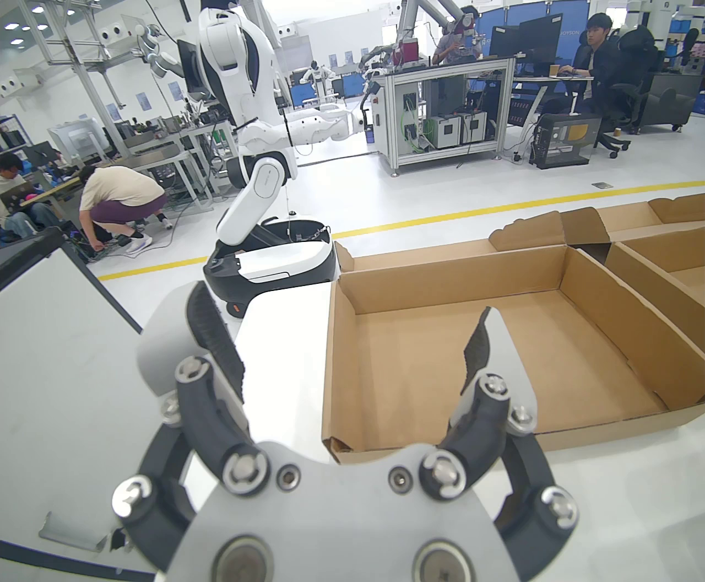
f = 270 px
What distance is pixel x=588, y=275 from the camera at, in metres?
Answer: 0.304 m.
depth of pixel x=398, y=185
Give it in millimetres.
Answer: 2639 mm.
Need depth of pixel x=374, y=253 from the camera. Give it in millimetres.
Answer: 1835 mm.
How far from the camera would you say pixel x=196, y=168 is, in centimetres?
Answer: 306.9 cm.
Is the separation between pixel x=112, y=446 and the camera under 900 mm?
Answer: Yes.
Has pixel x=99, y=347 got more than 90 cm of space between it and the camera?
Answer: No.
